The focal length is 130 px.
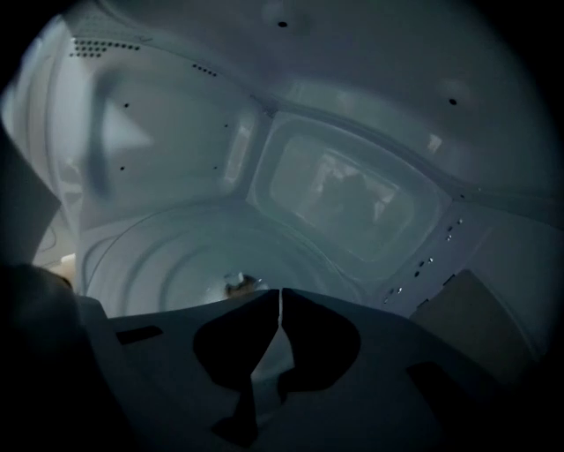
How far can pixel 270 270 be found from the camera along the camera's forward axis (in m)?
0.141

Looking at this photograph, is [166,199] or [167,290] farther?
[166,199]

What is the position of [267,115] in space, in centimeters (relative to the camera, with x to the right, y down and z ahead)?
(-2.5, -16.9, 17.0)

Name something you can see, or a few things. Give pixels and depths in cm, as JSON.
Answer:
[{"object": "rounded back wall panel", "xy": [340, 195], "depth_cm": 17.9}, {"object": "small brownish hub", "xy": [233, 282], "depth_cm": 11.4}]

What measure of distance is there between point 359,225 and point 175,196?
0.257 m

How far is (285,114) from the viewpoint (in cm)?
16.9

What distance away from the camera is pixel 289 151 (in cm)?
19.5

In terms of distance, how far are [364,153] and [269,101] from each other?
14.9 cm

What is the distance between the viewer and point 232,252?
14.4cm

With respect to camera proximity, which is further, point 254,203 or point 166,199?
point 254,203

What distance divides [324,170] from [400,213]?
0.121m

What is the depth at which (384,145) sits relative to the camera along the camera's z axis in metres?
0.117

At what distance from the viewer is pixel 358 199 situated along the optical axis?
0.549 ft

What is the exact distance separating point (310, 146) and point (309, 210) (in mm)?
97

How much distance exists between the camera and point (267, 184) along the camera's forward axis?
23.0 cm

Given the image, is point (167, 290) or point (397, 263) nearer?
point (167, 290)

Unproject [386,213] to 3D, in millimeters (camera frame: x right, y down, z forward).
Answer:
(139, -14, 152)

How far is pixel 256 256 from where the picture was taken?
0.496ft
